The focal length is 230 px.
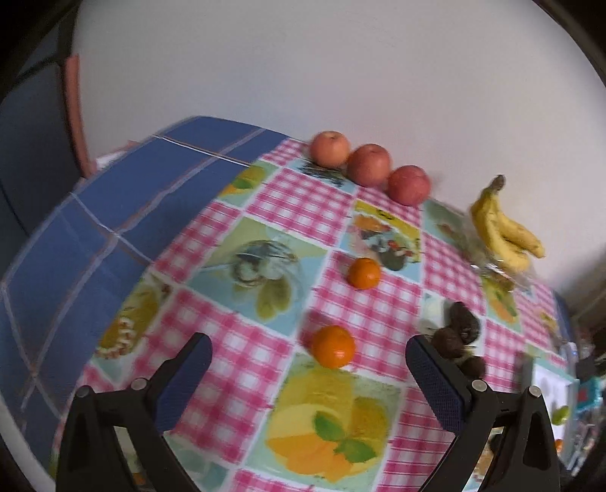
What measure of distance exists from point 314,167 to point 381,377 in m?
0.34

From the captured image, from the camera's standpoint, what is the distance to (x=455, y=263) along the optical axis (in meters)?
0.31

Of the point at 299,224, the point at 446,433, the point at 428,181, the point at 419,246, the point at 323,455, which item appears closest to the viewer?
the point at 323,455

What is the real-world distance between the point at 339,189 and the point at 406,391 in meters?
0.29

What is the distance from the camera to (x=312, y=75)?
335 mm

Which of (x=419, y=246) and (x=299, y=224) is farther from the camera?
(x=419, y=246)

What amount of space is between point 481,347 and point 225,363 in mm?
312

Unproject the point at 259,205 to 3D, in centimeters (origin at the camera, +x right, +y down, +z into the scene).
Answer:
(-6.1, -7.9, 29.1)

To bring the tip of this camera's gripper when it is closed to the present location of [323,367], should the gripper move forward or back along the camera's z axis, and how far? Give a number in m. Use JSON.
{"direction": "forward", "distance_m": 0.063}

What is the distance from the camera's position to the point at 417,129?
1.130ft

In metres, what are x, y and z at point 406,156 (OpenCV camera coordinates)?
(0.196, -0.216, 0.390)

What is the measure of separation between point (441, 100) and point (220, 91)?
0.47 m

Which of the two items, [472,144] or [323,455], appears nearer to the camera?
[323,455]

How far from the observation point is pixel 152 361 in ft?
0.52

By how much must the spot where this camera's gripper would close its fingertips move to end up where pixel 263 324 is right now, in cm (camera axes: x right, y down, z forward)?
(-3.9, 1.9, 7.5)

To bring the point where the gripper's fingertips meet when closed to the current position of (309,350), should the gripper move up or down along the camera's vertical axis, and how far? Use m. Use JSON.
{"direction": "down", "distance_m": 0.041}

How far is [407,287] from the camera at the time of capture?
10.34 inches

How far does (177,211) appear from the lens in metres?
0.26

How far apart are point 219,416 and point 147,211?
0.856ft

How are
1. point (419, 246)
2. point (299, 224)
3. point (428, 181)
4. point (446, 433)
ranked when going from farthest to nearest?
point (428, 181), point (419, 246), point (299, 224), point (446, 433)

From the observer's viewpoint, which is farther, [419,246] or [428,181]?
[428,181]

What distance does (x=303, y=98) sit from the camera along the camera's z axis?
0.38 metres

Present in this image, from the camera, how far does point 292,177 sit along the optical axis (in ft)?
1.11

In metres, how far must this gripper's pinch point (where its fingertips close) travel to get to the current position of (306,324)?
0.09

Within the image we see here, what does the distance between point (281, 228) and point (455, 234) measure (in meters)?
0.32

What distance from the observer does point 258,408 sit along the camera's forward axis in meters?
0.16

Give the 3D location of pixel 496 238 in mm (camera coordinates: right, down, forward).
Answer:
(289, -41, 266)
